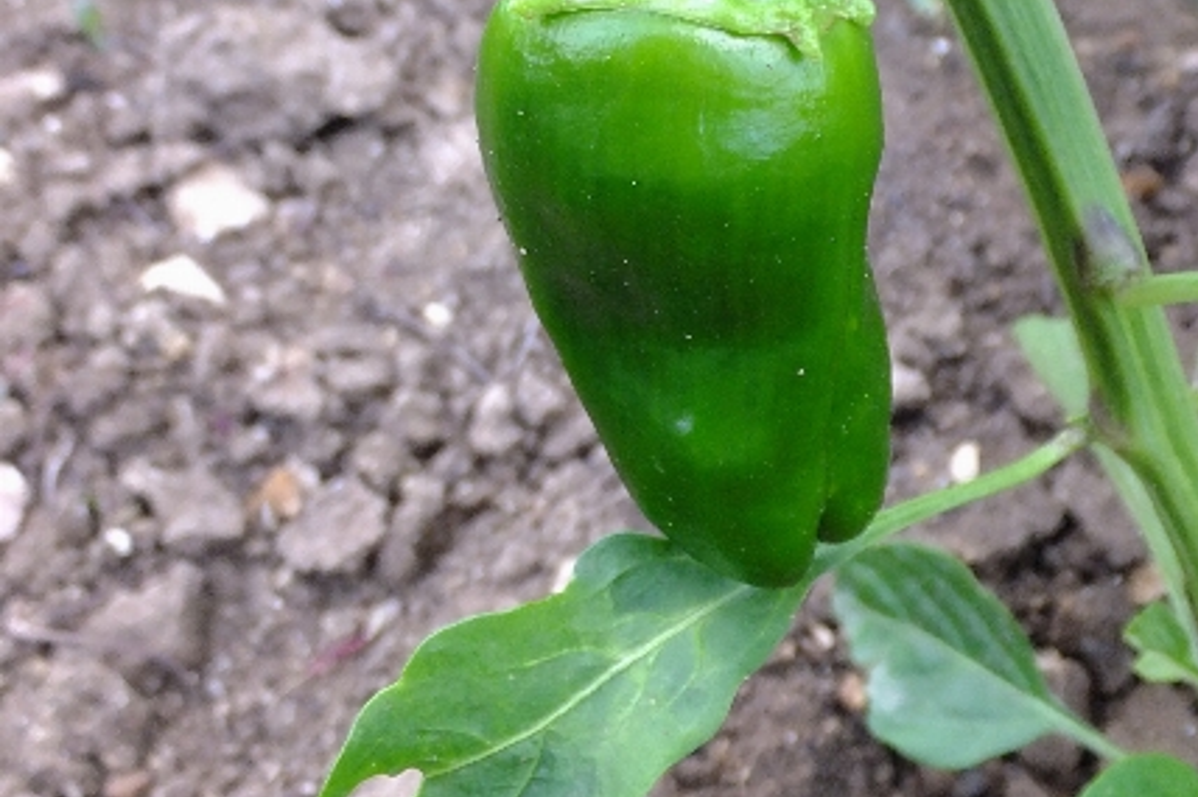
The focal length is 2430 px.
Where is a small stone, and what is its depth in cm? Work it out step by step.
Pixel: (155, 625)
Edges: (99, 652), (205, 597)
Size in the image = √((205 − 99)² + (652 − 597)²) = 119 px
True size ≈ 2.0 cm
Depth = focal length × true size / size in the image = 2430 × 2.0 / 119 = 40.8 cm
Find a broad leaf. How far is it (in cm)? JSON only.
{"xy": [544, 736], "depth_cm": 29.4}
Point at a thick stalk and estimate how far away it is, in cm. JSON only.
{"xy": [1135, 364], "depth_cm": 28.9}
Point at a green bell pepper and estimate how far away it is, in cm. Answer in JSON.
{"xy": [712, 149], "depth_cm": 24.6}
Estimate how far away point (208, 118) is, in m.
0.488
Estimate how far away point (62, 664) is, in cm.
39.3
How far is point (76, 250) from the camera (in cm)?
46.0
